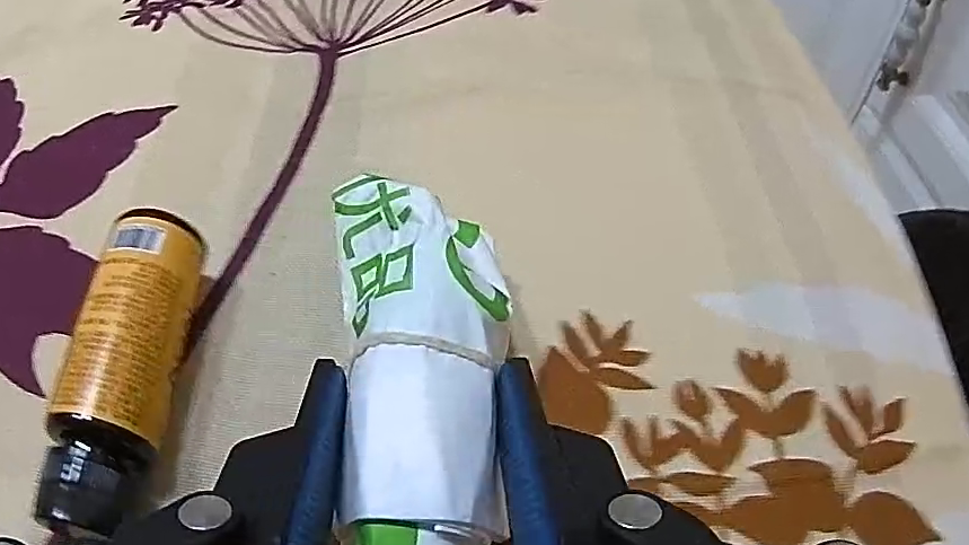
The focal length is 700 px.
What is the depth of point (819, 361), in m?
0.145
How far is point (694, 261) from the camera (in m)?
0.167
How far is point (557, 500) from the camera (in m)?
0.080
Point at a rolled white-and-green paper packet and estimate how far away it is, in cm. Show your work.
Location: (421, 374)
Edges: (347, 405), (494, 402)
Size in pixels = √((494 - 347)² + (405 - 402)²) = 147 px
Real size ≈ 2.4 cm
Depth = focal length · real size / size in pixels = 700 · 2.4 / 147 = 11.4 cm
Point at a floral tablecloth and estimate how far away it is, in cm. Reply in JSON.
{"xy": [646, 112], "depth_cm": 20.6}
